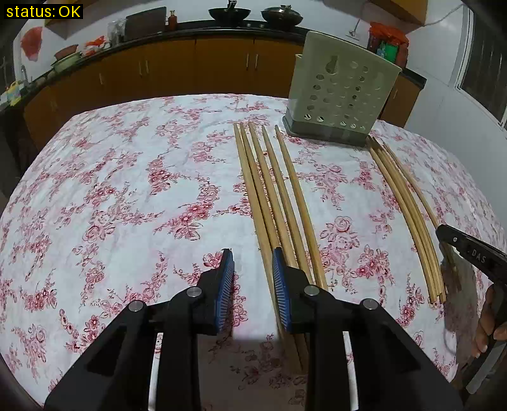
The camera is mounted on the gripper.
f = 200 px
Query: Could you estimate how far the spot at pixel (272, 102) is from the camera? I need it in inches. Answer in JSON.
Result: {"result_in": 12.5}
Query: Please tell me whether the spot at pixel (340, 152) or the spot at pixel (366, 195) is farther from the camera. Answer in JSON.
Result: {"result": "spot at pixel (340, 152)"}
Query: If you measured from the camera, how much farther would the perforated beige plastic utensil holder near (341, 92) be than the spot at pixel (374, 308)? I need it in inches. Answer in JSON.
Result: {"result_in": 5.2}
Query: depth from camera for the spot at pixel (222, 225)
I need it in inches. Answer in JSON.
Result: {"result_in": 6.0}
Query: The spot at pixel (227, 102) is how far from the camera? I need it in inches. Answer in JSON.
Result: {"result_in": 11.8}
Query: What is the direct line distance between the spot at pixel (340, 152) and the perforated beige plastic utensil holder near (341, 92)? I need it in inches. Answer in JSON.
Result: {"result_in": 3.3}
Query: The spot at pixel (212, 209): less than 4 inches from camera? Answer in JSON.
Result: {"result": false}
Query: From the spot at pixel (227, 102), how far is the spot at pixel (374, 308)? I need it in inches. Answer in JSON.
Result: {"result_in": 13.3}
